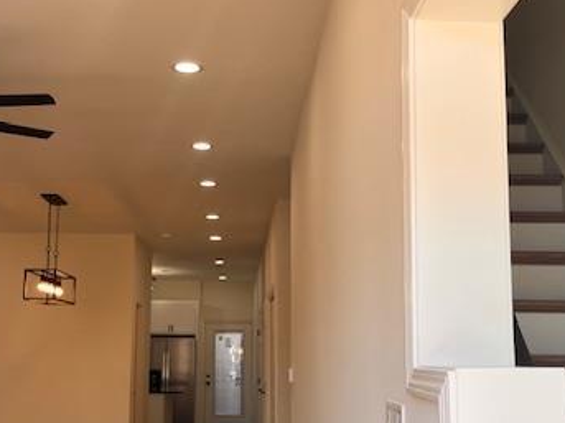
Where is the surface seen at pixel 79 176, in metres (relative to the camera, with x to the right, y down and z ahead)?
(-1.63, -0.28, 5.92)

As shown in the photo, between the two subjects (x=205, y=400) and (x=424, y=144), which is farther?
(x=205, y=400)

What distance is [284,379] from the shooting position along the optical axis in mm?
6782

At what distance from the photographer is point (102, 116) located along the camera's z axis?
4.49m

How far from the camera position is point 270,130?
4793 mm

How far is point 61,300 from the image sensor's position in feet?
25.9

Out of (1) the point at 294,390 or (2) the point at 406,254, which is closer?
(2) the point at 406,254

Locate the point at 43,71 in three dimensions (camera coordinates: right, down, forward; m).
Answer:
(-1.24, -0.72, 3.83)

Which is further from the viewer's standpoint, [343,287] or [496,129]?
[343,287]

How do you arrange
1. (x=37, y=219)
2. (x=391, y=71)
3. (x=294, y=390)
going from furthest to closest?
(x=37, y=219)
(x=294, y=390)
(x=391, y=71)

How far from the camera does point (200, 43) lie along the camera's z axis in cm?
351

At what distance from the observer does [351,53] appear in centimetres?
249

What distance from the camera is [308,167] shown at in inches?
157

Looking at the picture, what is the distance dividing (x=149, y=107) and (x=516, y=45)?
6.98ft

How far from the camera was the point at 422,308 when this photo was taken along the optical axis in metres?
1.50

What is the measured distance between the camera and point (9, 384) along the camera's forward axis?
321 inches

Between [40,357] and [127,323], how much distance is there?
41.8 inches

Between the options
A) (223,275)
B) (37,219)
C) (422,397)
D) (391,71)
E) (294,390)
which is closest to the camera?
(422,397)

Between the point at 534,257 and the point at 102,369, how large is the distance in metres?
6.12

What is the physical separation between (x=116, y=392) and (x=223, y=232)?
7.17 ft

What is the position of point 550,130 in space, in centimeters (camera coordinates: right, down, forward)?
(136, -40, 387)

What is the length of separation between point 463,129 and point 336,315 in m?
1.35

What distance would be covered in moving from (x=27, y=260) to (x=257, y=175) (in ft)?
12.6
